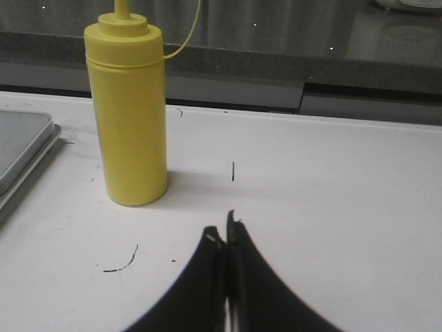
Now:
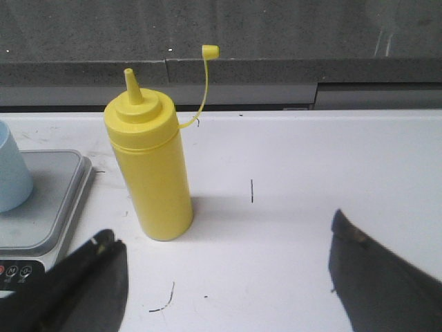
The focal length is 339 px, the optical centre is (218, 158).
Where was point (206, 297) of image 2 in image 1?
[173, 261]
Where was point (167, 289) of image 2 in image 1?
[128, 251]
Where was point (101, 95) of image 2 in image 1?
[84, 80]
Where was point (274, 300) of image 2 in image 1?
hidden
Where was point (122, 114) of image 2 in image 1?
[104, 25]
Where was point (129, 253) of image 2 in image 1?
[89, 215]
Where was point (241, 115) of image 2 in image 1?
[226, 112]
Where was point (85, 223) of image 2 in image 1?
[43, 184]
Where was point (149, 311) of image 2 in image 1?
[104, 271]
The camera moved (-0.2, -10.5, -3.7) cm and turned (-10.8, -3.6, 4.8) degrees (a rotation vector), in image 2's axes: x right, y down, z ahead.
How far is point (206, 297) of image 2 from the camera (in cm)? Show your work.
In image 1: (173, 261)
Lens distortion: small
Without the rotation = (173, 261) rotated by (10.8, 3.6, -4.8) degrees = (202, 196)
Parallax in y = 196 - 297 = -101 px
Pixels from centre = 196 - 158 = 38 px
Depth = (focal length × move down - pixels from centre × move ahead) / parallax = (339 × (-10.5) - 38 × (-3.7)) / (-101) = (-3559.5 - (-140.6)) / (-101) = -3418.9 / (-101) = 33.9 cm
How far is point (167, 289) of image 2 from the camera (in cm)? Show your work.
In image 1: (128, 251)
Lens distortion: small
Without the rotation = (128, 251) rotated by (10.8, 3.6, -4.8) degrees = (158, 190)
Parallax in y = 190 - 289 = -99 px
Pixels from centre = 190 - 158 = 32 px
Depth = (focal length × move down - pixels from centre × move ahead) / parallax = (339 × (-10.5) - 32 × (-3.7)) / (-99) = (-3559.5 - (-118.4)) / (-99) = -3441.1 / (-99) = 34.8 cm
